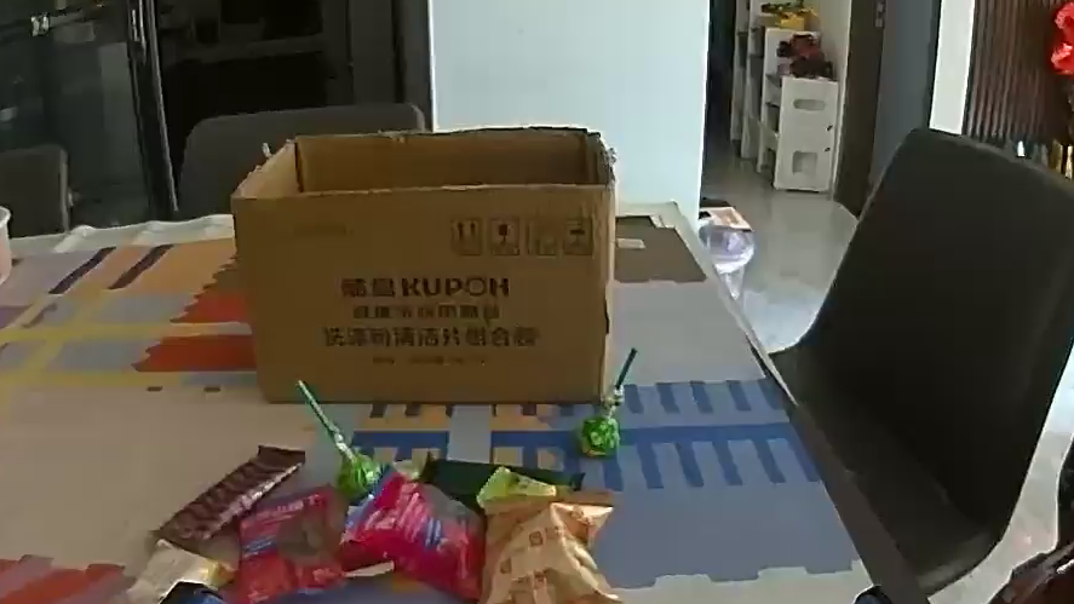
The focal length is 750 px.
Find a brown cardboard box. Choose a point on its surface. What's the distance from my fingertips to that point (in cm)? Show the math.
Where the fingertips would meet: pixel (545, 572), depth ≈ 12.9 cm
Brown cardboard box: pixel (403, 268), depth ≈ 44.0 cm
Ahead = object depth − fingertip depth = 44.0 − 12.9 = 31.1 cm
Right of the fingertips ≈ -8.2 cm
Down from the fingertips ≈ -9.5 cm
Distance = √(ahead² + right² + down²) = √(31.1² + (-8.2)² + (-9.5)²) = 33.5 cm
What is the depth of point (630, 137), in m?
1.60
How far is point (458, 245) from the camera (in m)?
0.43
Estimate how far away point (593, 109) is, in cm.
157.1
